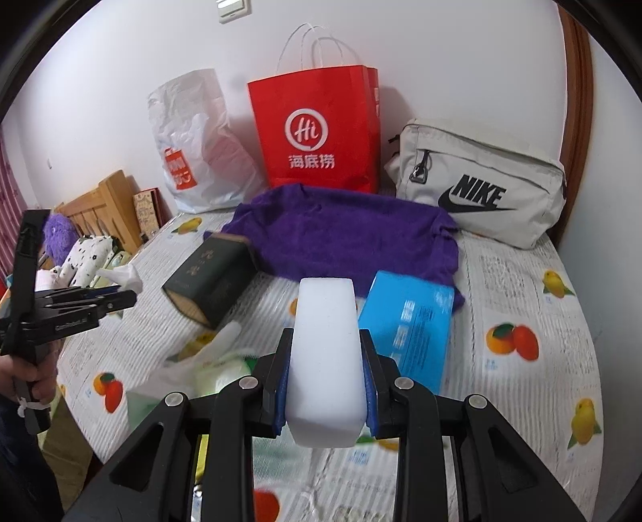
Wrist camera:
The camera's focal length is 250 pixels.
[request] Between the white foam sponge block at 324,353 and the tissue at 124,277, what's the distance?
[reply] 269 mm
[request] What depth would a depth sensor at the camera report for point 206,287?
[reply] 269 mm
[request] Tell which is farther away: the white foam sponge block at 324,353 or the tissue at 124,277.
[reply] The tissue
[request] How far is point 348,84 away from point 251,235?
[reply] 311 mm
[request] Give me the range from the camera to point 269,467.
[reply] 171 mm
[request] Which is farther out, point 484,384 or point 348,84?
[reply] Point 348,84
[request] For point 196,229 and point 251,235, whose distance to the camera is larger?
[reply] Point 196,229
[request] Range to point 134,240?
[reply] 815 mm
